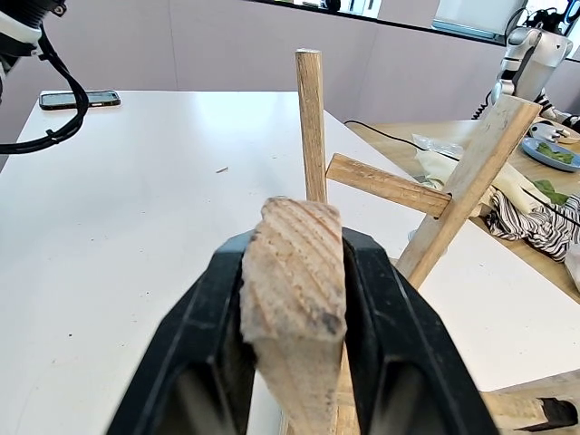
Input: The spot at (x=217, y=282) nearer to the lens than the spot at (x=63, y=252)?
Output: Yep
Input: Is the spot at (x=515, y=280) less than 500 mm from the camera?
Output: Yep
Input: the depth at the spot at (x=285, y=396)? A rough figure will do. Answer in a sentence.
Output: In this image, the depth of the spot at (x=285, y=396) is roughly 73 mm.
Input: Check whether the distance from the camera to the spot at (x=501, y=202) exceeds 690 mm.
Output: Nope
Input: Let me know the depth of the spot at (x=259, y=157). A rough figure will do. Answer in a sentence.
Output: Along the camera's viewing axis, the spot at (x=259, y=157) is 537 mm out.
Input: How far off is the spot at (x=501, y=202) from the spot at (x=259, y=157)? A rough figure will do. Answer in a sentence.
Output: The actual distance between the spot at (x=259, y=157) and the spot at (x=501, y=202) is close to 438 mm.
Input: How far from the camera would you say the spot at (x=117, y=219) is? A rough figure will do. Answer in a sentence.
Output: The spot at (x=117, y=219) lies at roughly 368 mm from the camera.
